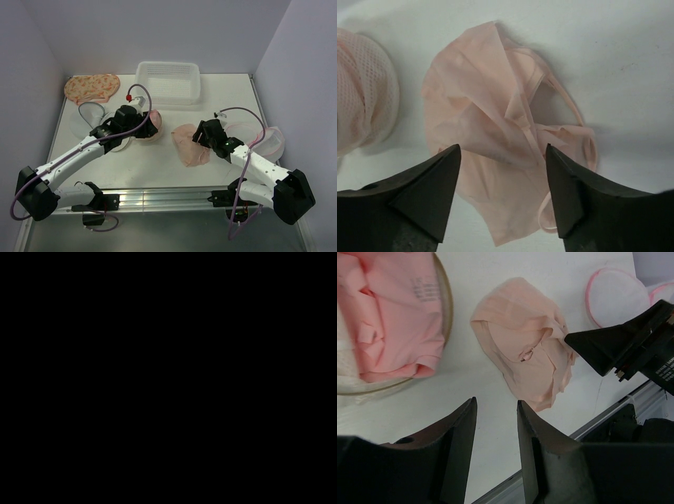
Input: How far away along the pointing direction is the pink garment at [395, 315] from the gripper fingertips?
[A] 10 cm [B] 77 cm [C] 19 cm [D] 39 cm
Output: [A] 10 cm
